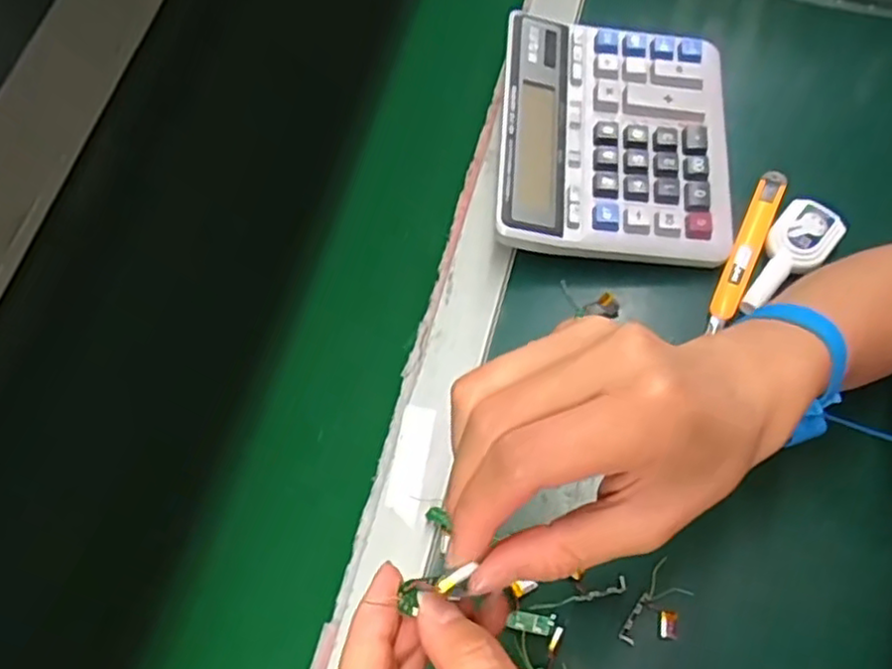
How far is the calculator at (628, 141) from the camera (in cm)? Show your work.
Edge pixels: (613, 27), (613, 259)
Real span across the line of sight ≈ 16.1 cm
Apparent span = 259 - 27 = 232 px
Focal length ≈ 690 px
Depth = focal length · real span / apparent span = 690 · 16.1 / 232 = 47.9 cm
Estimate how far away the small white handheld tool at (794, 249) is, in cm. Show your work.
Edge pixels: (823, 205), (745, 313)
Real span across the line of sight ≈ 8.7 cm
Apparent span = √((823 - 745)² + (313 - 205)²) = 133 px
Depth = focal length · real span / apparent span = 690 · 8.7 / 133 = 45.1 cm
